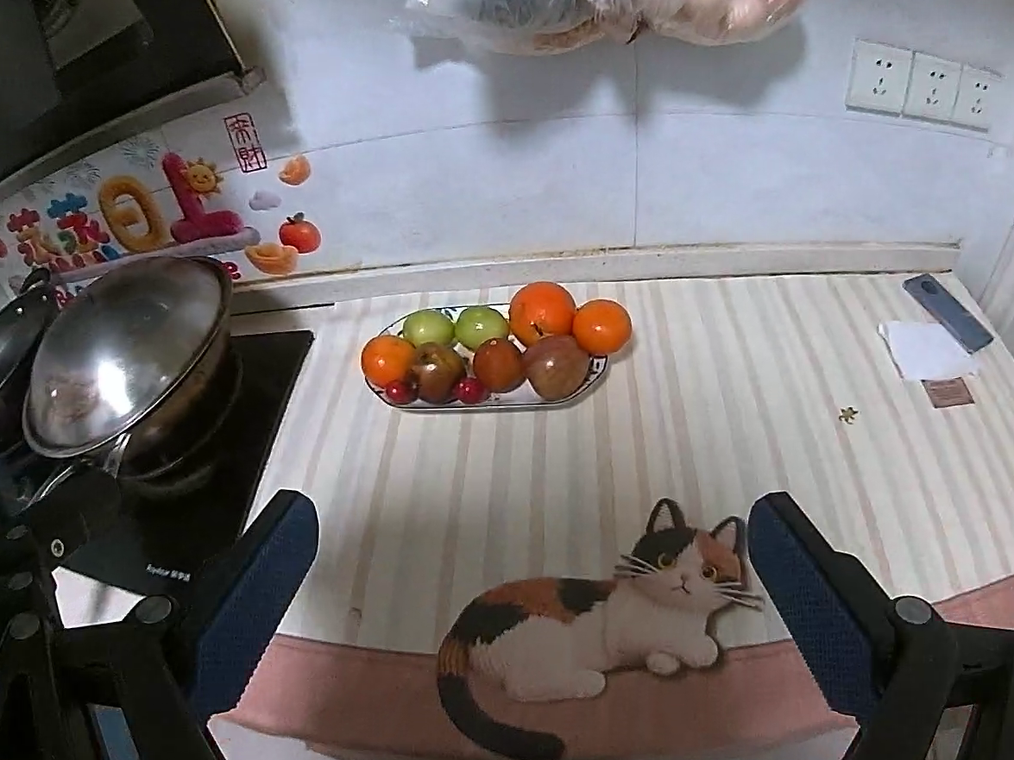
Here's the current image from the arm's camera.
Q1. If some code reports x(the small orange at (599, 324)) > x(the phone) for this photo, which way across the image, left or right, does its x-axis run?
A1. Left.

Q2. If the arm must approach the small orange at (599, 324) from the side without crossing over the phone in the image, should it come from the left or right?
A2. Left.

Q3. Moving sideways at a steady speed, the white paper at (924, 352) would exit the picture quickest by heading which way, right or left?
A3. Right.

